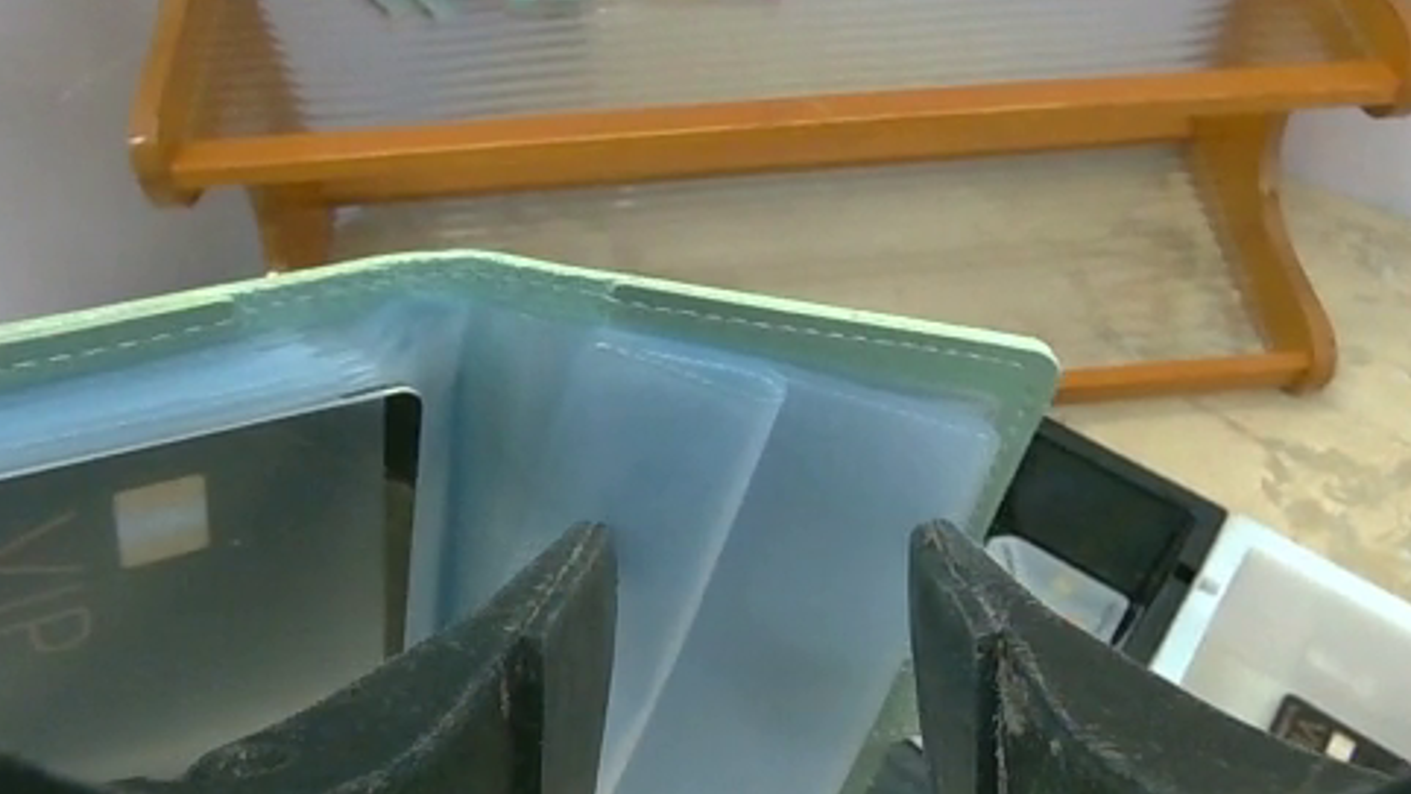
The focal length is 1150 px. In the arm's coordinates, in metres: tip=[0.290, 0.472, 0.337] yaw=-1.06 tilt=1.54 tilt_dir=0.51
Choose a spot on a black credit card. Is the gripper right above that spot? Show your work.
Black credit card: at (109, 613)
Going straight down, the gripper lands at: (759, 544)
Offset right in the picture: about -0.067 m
Offset up in the picture: about -0.021 m
Picture right, in the arm's axes = (cos(yaw), sin(yaw)) = (cos(-1.06), sin(-1.06)) = (0.489, -0.872)
Picture up, in the arm's axes = (-sin(yaw), cos(yaw)) = (0.872, 0.489)
Move = offset right * picture right + offset up * picture up = -0.067 * (0.489, -0.872) + (-0.021) * (0.872, 0.489) = (-0.051, 0.048) m
Goal = tip + move = (0.290, 0.472) + (-0.051, 0.048) = (0.239, 0.520) m
Length of the move = sqrt((-0.051)^2 + 0.048^2) = 0.070 m
Lined up (within 0.02 m)? 0.070 >= 0.02, so no
